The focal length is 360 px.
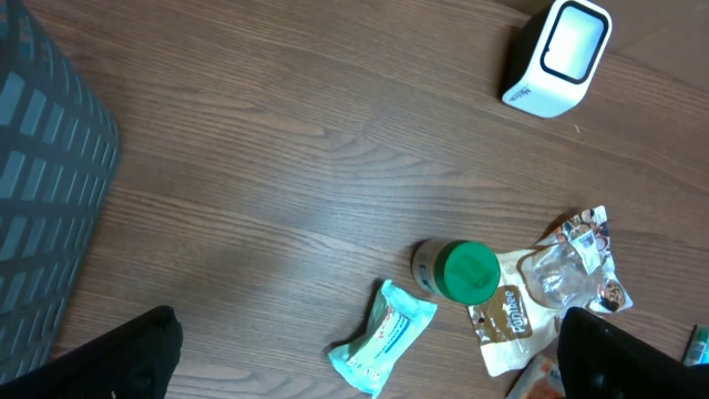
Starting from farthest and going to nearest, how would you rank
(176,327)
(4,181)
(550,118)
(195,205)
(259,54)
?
(550,118) → (259,54) → (195,205) → (4,181) → (176,327)

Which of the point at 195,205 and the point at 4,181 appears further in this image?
the point at 195,205

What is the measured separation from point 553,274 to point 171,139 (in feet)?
1.59

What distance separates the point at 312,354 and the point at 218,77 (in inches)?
13.06

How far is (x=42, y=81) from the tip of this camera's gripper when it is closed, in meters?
0.24

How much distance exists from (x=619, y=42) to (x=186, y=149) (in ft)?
2.11

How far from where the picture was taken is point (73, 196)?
0.960ft

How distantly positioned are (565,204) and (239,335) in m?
0.46

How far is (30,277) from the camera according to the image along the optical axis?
26.1 cm

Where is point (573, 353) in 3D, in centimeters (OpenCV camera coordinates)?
(4.6, 3.2, 7.5)

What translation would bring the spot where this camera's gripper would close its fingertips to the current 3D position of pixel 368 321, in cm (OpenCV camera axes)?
(1.5, 11.0, 33.0)

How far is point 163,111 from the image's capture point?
15.31 inches

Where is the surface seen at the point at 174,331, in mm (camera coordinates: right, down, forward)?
(-48, 35, 95)

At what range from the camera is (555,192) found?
503 mm

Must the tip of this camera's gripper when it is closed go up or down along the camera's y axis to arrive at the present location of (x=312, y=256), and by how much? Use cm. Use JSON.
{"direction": "down", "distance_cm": 3.1}

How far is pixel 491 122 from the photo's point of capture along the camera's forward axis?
19.17 inches

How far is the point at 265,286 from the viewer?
40.1 centimetres

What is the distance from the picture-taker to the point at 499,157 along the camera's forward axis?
48.6 centimetres

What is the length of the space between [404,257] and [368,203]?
0.265 feet

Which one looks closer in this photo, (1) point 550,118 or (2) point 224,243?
(2) point 224,243

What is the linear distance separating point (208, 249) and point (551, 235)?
16.99 inches

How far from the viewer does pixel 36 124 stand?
0.21 meters

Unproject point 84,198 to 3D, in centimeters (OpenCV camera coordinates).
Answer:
(-24.2, -0.1, 31.7)

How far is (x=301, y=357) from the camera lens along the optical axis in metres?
0.40

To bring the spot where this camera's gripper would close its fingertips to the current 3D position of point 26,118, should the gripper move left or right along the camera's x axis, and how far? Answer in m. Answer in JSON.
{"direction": "left", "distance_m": 0.188}

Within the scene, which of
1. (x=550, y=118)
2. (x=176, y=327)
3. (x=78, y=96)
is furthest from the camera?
(x=550, y=118)
